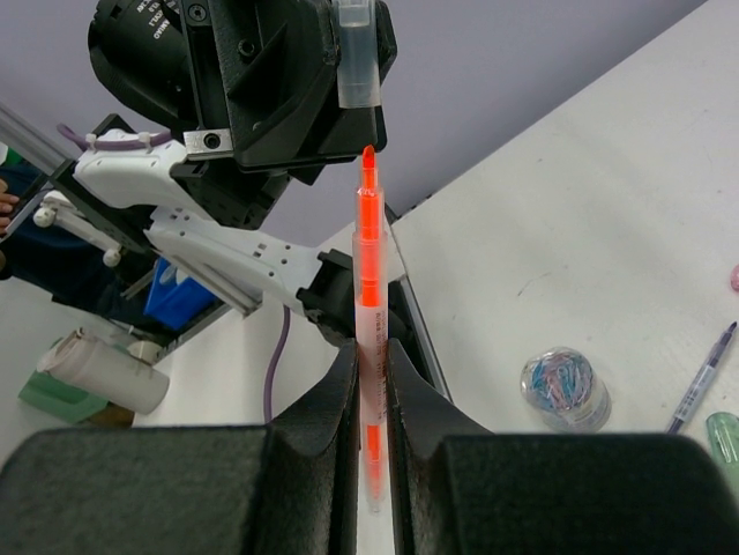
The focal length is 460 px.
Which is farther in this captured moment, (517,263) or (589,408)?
(517,263)

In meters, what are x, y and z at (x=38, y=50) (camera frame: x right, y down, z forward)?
(-0.413, -0.284, 0.545)

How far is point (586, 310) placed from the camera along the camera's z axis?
1.441ft

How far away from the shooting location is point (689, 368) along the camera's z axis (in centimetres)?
35.6

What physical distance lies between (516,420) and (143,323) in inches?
55.29

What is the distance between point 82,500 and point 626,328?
447 millimetres

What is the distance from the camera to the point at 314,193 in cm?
73.1

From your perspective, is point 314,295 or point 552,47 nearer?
point 314,295

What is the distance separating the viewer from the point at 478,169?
0.672 meters

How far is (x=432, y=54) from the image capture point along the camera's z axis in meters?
0.625

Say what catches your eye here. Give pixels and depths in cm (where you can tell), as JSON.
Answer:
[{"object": "white worktop", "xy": [601, 208], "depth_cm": 49.8}, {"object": "orange highlighter", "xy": [367, 266], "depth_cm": 12.6}, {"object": "blue pen", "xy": [699, 387], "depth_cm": 33.8}, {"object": "clear cap", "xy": [356, 52]}]

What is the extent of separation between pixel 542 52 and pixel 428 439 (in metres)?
0.713

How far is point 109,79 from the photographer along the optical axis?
9.60 inches

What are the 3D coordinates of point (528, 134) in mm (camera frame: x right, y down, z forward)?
(215, -215, 650)

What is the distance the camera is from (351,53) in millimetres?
102

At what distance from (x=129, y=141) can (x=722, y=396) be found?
508 mm

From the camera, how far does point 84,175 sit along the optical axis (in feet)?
1.345

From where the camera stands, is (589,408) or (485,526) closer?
(485,526)
